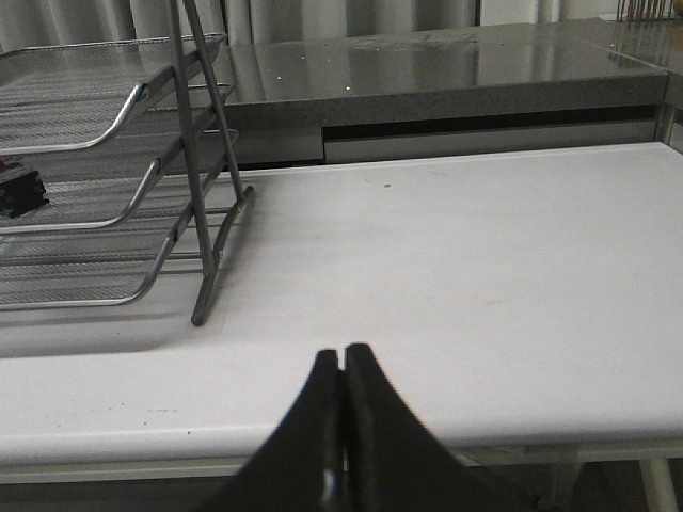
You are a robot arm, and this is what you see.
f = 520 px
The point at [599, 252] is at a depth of 50 cm.
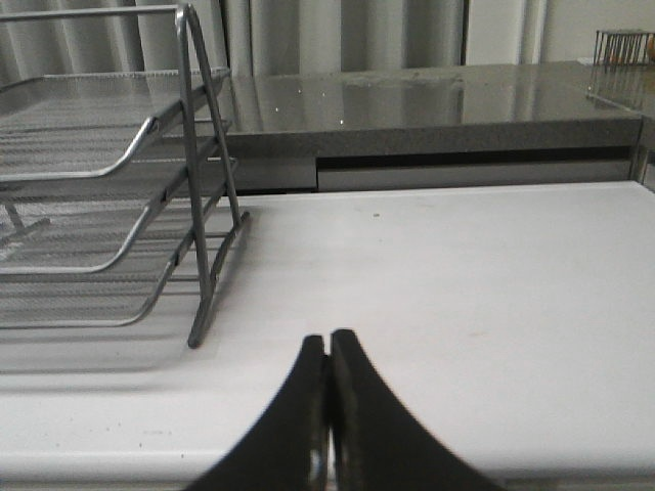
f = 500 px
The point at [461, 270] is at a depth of 54 cm.
